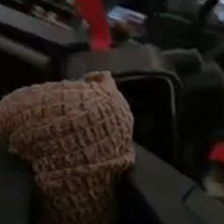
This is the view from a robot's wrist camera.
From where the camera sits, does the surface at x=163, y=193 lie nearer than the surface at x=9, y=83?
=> Yes.
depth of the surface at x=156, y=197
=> 7.4 centimeters.
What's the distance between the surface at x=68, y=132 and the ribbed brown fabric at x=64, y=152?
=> 0.4 centimeters.
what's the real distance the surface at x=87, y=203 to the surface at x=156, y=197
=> 1.5 centimeters.
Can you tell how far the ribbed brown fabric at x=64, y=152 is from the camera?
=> 8.4 centimeters.
